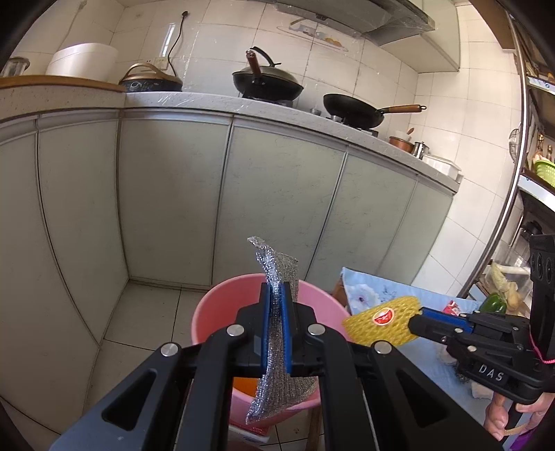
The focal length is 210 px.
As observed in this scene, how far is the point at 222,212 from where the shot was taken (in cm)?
71.4

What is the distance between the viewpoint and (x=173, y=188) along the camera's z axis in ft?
2.087

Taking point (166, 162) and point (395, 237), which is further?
point (395, 237)

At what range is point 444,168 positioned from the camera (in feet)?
2.678

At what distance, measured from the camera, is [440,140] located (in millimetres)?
951

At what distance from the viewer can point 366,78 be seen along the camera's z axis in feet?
3.334

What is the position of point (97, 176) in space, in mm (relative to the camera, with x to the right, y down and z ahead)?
(-517, -172, 444)

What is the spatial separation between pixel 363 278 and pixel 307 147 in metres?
0.457

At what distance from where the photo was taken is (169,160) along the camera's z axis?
0.589m

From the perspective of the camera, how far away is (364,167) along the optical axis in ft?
2.361

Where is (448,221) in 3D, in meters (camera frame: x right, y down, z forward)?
(0.980, -0.083, 0.925)

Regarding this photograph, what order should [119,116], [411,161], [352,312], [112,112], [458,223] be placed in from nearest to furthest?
[352,312] < [112,112] < [119,116] < [411,161] < [458,223]

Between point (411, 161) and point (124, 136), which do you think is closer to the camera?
point (124, 136)

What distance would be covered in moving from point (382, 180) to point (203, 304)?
78.4 cm

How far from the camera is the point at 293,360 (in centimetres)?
6.8

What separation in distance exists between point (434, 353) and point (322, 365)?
0.354 m

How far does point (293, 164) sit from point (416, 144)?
94.2 cm

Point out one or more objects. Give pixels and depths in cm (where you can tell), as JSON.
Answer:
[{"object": "green pepper", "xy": [494, 302]}, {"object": "pink bucket", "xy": [208, 312], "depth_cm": 27.1}, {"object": "net", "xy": [378, 323]}, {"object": "silver mesh scouring cloth", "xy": [278, 264]}]
